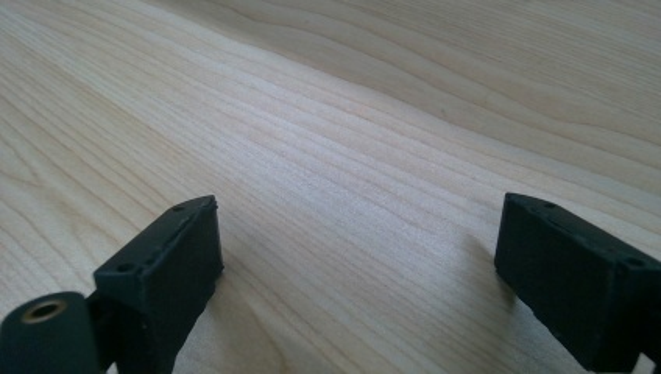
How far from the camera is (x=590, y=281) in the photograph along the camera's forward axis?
0.199ft

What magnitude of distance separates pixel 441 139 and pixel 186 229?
0.301ft

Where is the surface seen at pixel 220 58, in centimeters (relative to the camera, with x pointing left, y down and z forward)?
(4.6, -5.4, 14.3)

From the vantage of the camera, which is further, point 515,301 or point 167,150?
point 167,150

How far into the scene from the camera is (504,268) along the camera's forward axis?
96mm

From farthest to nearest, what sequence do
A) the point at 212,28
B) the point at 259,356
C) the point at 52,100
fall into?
1. the point at 212,28
2. the point at 52,100
3. the point at 259,356

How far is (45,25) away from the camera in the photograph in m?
0.15

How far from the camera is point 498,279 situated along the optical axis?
0.10 metres

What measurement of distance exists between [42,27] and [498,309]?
215 millimetres

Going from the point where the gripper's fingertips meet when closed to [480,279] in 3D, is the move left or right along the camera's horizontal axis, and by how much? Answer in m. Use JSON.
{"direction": "right", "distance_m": 0.035}

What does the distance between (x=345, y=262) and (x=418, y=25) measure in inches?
4.53

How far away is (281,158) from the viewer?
0.390 feet

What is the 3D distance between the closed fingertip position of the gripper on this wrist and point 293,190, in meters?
0.02

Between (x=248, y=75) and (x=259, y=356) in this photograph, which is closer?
(x=259, y=356)

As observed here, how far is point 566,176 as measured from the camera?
115 mm

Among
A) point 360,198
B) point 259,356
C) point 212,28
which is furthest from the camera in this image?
point 212,28

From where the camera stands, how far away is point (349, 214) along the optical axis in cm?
10.9

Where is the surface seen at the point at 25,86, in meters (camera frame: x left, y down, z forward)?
(0.122, -0.040, 0.135)

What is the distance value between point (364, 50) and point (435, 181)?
0.223 feet

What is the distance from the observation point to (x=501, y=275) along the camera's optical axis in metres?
0.10

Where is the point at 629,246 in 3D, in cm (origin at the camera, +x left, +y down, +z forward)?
(-5.4, 1.1, 6.0)

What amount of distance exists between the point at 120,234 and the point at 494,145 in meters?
0.13

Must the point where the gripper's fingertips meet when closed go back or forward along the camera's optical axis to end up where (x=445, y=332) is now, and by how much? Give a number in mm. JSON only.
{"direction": "back", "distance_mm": 21}

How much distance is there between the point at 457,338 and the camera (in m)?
0.09

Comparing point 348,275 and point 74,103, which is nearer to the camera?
point 348,275

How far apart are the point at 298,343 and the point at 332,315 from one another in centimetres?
1.2

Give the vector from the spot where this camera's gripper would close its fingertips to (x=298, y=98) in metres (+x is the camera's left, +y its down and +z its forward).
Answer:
(0.021, -0.041, 0.020)
